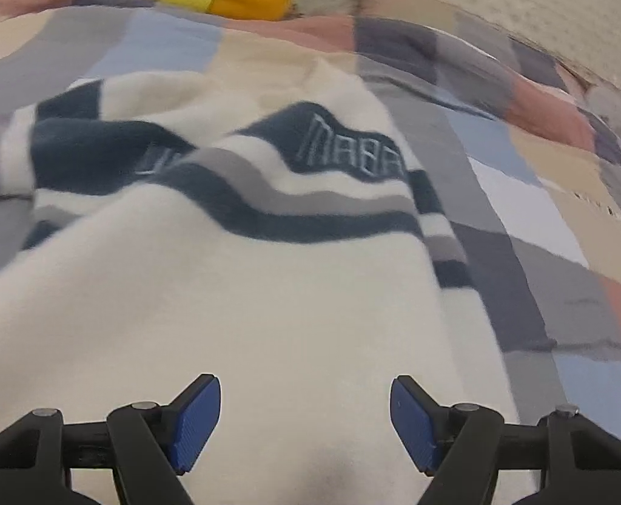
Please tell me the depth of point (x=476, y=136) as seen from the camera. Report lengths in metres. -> 0.743
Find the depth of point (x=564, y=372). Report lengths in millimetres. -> 374
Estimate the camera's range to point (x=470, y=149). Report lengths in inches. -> 27.1
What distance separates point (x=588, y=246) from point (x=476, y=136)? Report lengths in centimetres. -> 27.2
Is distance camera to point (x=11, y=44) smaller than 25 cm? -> No.
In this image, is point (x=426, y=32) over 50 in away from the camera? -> No.
